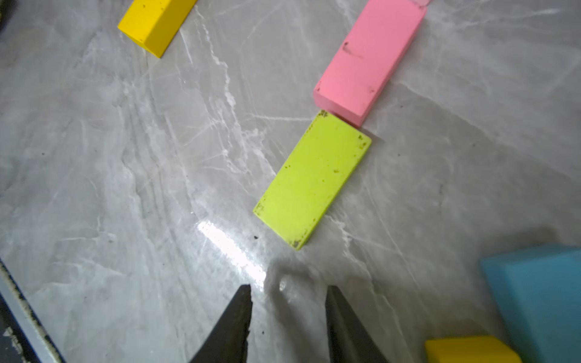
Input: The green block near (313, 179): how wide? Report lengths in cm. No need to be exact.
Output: 3 cm.
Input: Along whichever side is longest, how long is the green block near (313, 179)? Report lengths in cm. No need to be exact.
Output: 6 cm.
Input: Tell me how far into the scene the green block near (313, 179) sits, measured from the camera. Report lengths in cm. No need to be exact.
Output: 10 cm.
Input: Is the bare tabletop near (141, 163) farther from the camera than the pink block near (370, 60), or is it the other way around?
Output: The bare tabletop.
